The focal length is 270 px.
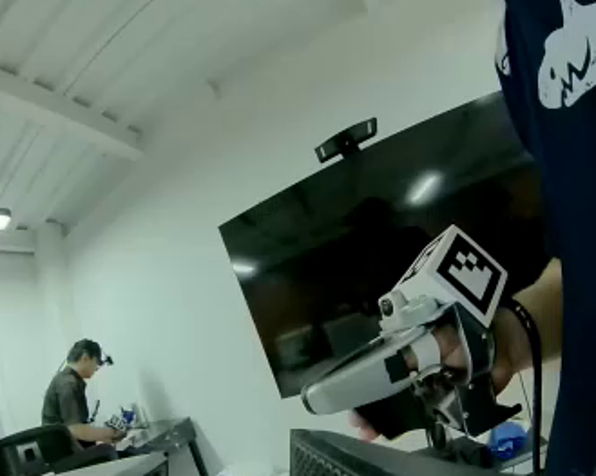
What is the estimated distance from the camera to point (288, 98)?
62.72 inches

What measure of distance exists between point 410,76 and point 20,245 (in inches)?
130.26

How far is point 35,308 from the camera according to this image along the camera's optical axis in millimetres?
1718

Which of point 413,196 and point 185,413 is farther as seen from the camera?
point 185,413

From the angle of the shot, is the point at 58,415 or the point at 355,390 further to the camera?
the point at 58,415

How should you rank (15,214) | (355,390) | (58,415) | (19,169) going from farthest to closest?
(15,214) → (19,169) → (58,415) → (355,390)

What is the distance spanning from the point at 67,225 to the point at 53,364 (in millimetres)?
1369

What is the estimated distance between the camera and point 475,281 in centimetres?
20.3

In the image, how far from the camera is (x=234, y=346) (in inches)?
55.70

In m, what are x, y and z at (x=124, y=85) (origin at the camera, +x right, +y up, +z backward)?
(-1.015, 1.029, -1.462)

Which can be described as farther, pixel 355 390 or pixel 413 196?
pixel 413 196

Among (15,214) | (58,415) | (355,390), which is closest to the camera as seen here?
(355,390)

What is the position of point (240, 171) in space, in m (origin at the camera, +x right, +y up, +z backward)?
(-0.326, 0.400, -1.604)

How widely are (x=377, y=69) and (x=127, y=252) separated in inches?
78.40

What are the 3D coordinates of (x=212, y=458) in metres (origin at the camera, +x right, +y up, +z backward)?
(-0.480, -1.394, -1.306)

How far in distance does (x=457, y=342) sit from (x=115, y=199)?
7.717ft

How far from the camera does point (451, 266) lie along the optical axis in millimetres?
207

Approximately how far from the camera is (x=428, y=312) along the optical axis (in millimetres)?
208

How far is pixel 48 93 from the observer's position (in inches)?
44.12

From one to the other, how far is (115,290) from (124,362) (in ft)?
1.912

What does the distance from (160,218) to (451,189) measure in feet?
5.388

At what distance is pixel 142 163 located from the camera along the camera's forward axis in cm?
186.7

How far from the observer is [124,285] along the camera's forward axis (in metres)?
1.740
